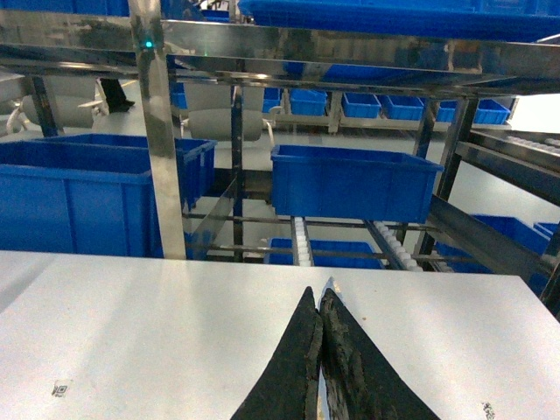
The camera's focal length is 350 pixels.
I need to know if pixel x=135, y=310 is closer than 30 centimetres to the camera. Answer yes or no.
No
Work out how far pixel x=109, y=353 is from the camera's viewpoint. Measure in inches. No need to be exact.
Around 16 inches
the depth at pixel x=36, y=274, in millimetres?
Around 520 millimetres
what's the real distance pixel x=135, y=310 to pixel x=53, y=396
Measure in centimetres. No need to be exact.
Around 13 centimetres
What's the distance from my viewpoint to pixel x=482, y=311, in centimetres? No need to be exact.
Around 51 centimetres
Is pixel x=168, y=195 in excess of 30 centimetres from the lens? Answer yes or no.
Yes
